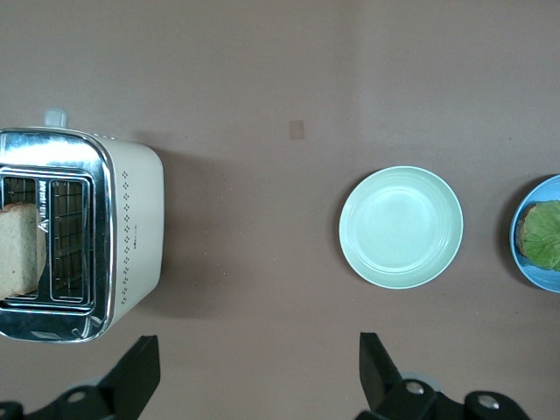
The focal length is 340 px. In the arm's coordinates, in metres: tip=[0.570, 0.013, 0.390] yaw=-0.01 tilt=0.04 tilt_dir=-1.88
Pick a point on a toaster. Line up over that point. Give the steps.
Toaster: pixel (94, 185)
Spot straight below the gripper: (279, 220)
Offset right in the image ≈ -0.198 m
Offset up in the image ≈ 0.070 m
Image right, in the arm's axes = (cos(yaw), sin(yaw)) = (cos(-0.01), sin(-0.01)) = (1.000, -0.010)
Image up, in the arm's axes = (-sin(yaw), cos(yaw)) = (0.010, 1.000)
Move = offset right · image right + offset up · image up = -0.198 · (1.000, -0.010) + 0.070 · (0.010, 1.000) = (-0.197, 0.072) m
Goal = tip + move = (0.570, 0.013) + (-0.197, 0.072) = (0.373, 0.085) m
Length of the move = √((-0.197)² + 0.072²) = 0.210 m
Lined up before moving (within 0.02 m)? 0.210 ≥ 0.02, so no
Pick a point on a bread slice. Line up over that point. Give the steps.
Bread slice: pixel (22, 240)
Spot straight below the gripper: (279, 220)
Offset right in the image ≈ -0.282 m
Offset up in the image ≈ 0.012 m (as if seen from straight overhead; perspective puts the point's pixel below the landing spot)
Image right, in the arm's axes = (cos(yaw), sin(yaw)) = (cos(-0.01), sin(-0.01)) = (1.000, -0.010)
Image up, in the arm's axes = (-sin(yaw), cos(yaw)) = (0.010, 1.000)
Move = offset right · image right + offset up · image up = -0.282 · (1.000, -0.010) + 0.012 · (0.010, 1.000) = (-0.282, 0.015) m
Goal = tip + move = (0.570, 0.013) + (-0.282, 0.015) = (0.288, 0.028) m
Length of the move = √((-0.282)² + 0.015²) = 0.282 m
Lined up before moving (within 0.02 m)? 0.282 ≥ 0.02, so no
